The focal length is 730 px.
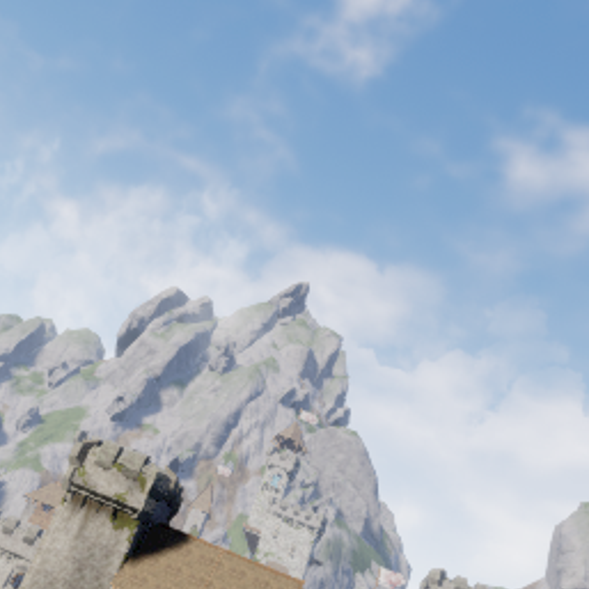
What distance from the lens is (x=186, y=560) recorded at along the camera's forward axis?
2095 inches

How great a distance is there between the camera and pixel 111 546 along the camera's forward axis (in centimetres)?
5172

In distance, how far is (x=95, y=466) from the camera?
53.8 meters

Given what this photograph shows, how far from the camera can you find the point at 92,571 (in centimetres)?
5086
